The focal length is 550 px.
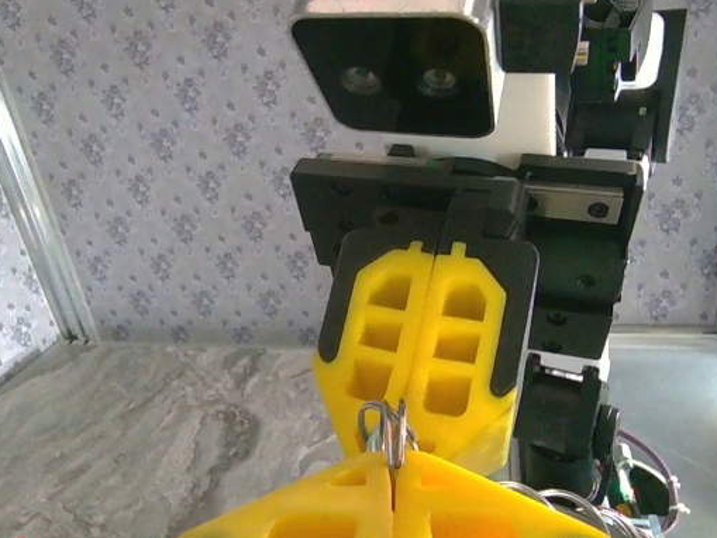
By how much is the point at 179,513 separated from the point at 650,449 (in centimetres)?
47.9

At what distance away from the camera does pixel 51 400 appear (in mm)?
763

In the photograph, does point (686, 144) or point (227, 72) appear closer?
point (686, 144)

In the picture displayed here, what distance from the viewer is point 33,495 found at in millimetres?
602

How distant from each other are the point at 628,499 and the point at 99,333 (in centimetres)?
86.9

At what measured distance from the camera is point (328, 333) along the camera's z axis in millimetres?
140

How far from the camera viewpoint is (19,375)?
836 mm

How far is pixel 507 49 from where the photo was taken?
0.114 meters

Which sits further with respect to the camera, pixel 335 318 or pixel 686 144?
pixel 686 144

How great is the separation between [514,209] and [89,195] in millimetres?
871

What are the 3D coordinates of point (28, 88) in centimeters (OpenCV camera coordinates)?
(-47.7, -26.2, 82.0)

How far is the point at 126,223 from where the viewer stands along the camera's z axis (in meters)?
0.885

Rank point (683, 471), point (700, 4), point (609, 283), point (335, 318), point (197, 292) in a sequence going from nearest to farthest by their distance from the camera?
point (335, 318) → point (609, 283) → point (683, 471) → point (700, 4) → point (197, 292)

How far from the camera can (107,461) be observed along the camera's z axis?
2.091 feet

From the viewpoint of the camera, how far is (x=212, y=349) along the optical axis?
0.835 meters

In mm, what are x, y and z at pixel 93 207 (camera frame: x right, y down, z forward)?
(-415, -96, 884)

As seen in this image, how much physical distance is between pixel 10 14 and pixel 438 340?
2.931 ft

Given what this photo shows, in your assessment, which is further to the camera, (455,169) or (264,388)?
(264,388)

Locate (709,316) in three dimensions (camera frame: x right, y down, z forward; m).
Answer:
(0.483, 0.065, 0.734)

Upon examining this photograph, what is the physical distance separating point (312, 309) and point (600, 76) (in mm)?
676

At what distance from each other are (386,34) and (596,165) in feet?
0.257

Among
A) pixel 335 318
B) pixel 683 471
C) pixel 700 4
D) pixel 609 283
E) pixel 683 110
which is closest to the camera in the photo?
pixel 335 318

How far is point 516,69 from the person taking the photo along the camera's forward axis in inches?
4.72
